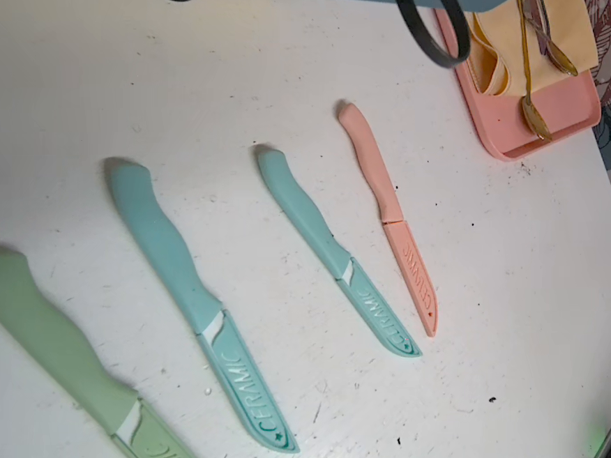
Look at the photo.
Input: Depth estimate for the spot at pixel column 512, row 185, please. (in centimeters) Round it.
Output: It's 43 cm away.
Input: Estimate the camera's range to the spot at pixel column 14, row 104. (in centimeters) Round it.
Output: I'd say 25 cm.
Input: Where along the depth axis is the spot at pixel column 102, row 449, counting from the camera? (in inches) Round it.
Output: It's 9 in away.
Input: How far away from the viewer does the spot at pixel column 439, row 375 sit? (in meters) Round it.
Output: That's 0.34 m.
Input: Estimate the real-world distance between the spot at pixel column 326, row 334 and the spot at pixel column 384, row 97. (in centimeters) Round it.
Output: Straight line: 18 cm.
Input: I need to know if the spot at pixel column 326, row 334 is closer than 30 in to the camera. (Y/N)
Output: Y
